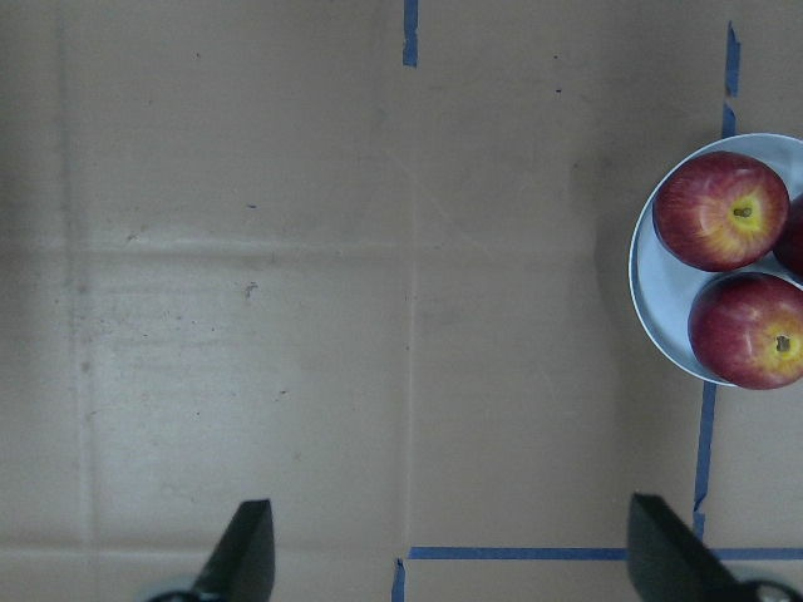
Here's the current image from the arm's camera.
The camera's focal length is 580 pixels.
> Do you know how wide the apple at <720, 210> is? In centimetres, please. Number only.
7.7
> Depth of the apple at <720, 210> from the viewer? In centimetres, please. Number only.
36.1
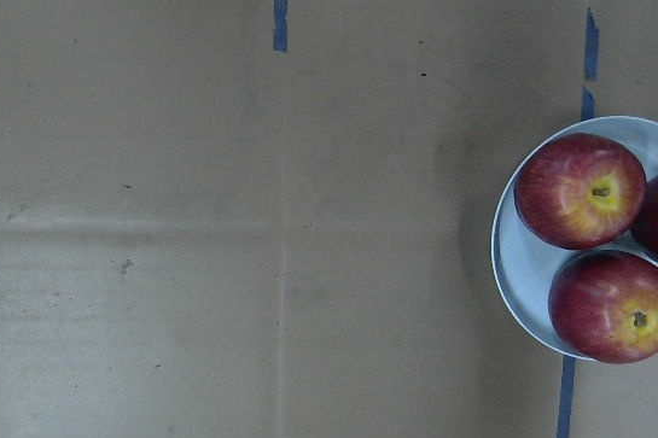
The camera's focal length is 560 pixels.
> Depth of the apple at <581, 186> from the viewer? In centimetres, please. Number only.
35.9
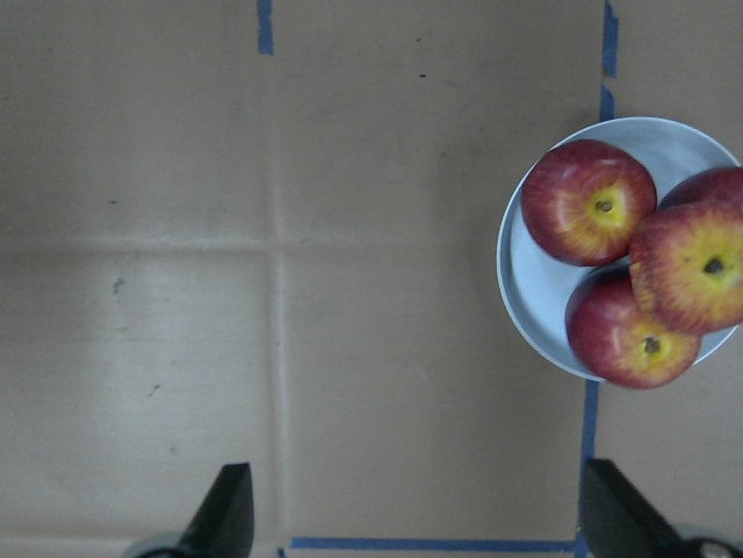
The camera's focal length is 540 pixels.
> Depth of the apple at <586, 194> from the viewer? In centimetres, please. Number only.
30.7
